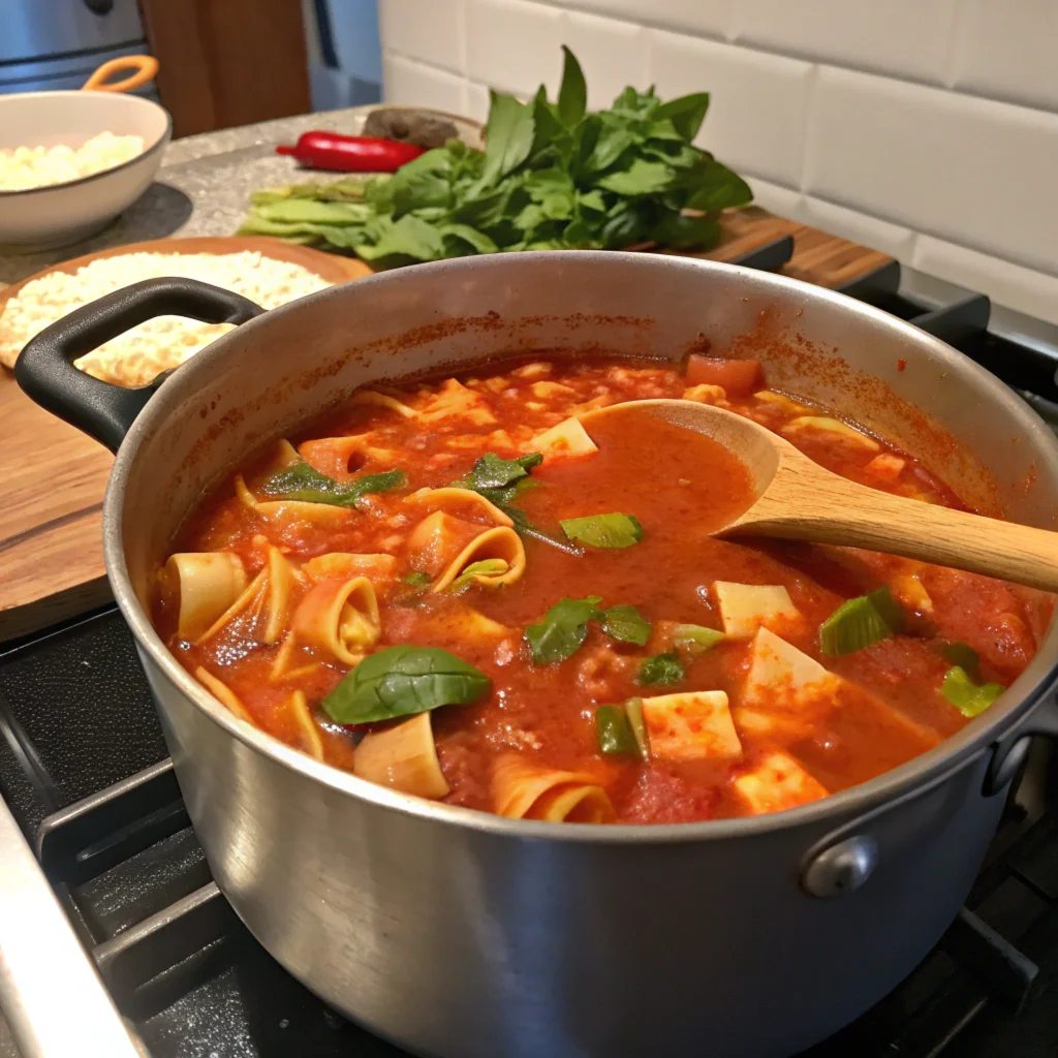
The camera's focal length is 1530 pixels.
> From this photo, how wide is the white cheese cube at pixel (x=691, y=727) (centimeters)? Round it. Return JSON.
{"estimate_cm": 2}
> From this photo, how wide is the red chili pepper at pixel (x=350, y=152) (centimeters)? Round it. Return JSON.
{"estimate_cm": 2}
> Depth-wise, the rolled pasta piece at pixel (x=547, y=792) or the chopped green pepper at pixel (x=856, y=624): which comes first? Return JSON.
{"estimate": "rolled pasta piece"}
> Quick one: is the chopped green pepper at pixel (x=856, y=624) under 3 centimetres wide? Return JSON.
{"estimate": true}
